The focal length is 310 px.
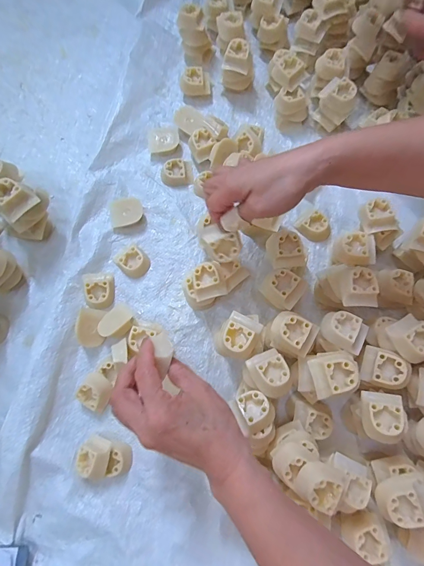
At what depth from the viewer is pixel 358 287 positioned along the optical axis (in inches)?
13.21

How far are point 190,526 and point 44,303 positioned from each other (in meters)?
0.32

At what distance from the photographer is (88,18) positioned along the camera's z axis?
0.52 m

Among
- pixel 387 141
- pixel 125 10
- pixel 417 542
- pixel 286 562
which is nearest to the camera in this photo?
pixel 286 562

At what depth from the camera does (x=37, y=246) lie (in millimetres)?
435

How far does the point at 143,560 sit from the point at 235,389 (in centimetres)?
20.1

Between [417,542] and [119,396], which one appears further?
[417,542]

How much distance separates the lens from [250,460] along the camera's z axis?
246mm

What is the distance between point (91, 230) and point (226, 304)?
0.698 feet

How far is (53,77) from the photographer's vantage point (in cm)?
50.8

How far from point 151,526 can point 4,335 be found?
0.29 m

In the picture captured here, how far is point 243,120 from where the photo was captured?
0.48 m

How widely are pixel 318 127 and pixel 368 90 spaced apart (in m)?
0.09

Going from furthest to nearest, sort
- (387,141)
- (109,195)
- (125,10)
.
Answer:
(125,10), (109,195), (387,141)

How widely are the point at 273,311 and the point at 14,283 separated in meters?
0.34

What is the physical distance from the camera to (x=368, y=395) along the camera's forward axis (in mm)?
329

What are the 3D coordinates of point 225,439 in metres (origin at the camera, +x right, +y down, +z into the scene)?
(0.010, 0.123, 0.247)

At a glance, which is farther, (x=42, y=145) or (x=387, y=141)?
(x=42, y=145)

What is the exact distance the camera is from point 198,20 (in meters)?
0.46

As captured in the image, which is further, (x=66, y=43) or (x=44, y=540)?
(x=66, y=43)

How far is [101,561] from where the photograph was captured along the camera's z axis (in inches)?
13.25

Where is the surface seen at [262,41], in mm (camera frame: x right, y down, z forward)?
(78, -372, 484)

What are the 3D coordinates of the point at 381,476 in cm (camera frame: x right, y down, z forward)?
(18.0, 20.5, 33.3)
